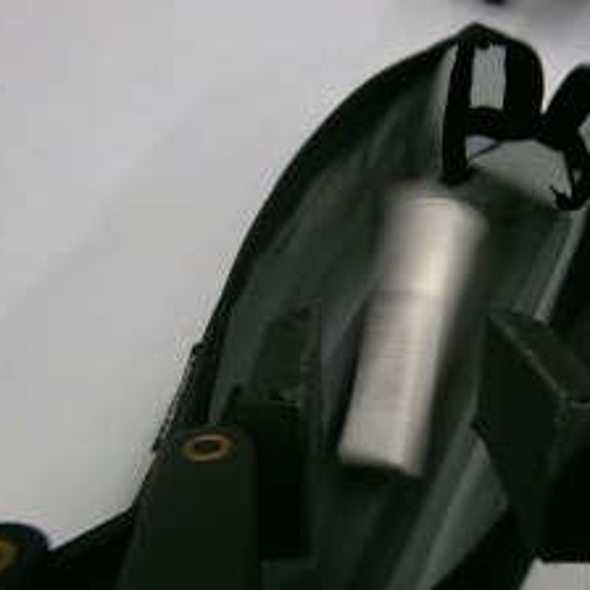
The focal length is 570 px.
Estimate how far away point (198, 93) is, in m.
0.243
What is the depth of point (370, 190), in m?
0.203
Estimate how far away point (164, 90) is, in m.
0.243
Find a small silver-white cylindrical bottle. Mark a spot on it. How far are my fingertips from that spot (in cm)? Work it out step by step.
Where the fingertips would meet: pixel (404, 349), depth ≈ 11.2 cm
Small silver-white cylindrical bottle: pixel (406, 330), depth ≈ 18.7 cm
Forward = object depth − fingertip depth = 18.7 − 11.2 = 7.5 cm
Right of the fingertips ≈ 0.8 cm
Down from the fingertips ≈ -0.2 cm
Distance = √(forward² + right² + down²) = √(7.5² + 0.8² + (-0.2)²) = 7.5 cm
